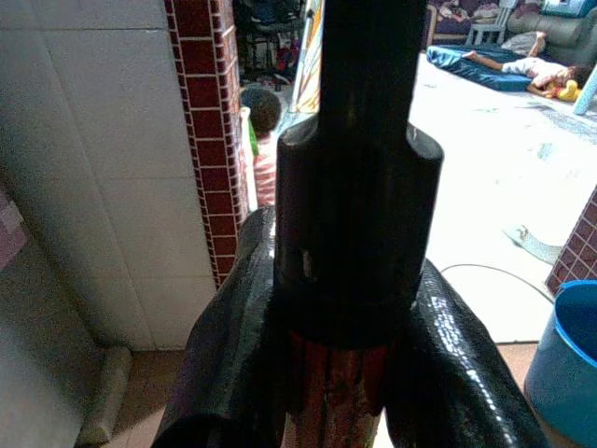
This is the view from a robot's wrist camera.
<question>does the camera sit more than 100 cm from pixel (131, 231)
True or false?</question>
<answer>false</answer>
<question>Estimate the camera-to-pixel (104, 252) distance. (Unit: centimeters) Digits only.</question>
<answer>77.9</answer>
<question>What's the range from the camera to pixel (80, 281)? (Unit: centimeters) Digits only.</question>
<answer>82.2</answer>
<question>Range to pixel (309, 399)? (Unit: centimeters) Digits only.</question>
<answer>6.8</answer>
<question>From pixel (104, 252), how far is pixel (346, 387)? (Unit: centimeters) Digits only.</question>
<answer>82.5</answer>
